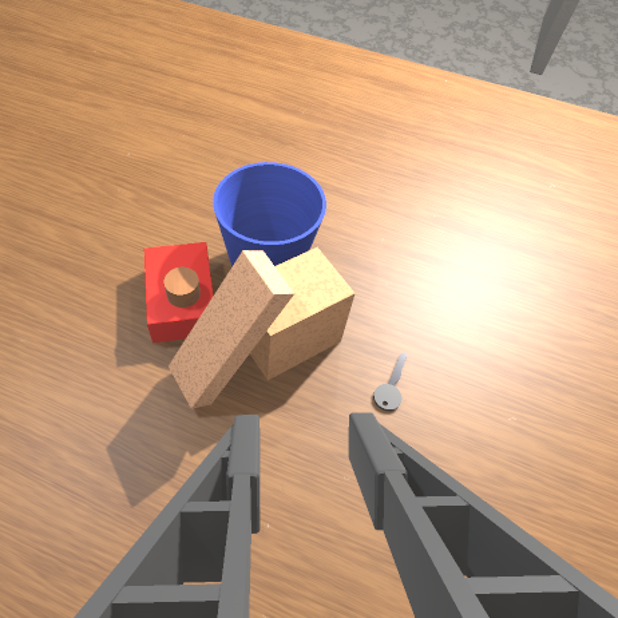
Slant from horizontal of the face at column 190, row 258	0 deg
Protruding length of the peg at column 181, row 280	1.8 cm
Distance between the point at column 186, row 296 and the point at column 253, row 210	10.8 cm
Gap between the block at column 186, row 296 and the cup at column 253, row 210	1.6 cm
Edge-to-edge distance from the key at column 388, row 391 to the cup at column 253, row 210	10.8 cm
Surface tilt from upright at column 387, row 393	90 deg
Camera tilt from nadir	33 deg
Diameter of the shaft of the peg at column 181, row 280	2.6 cm
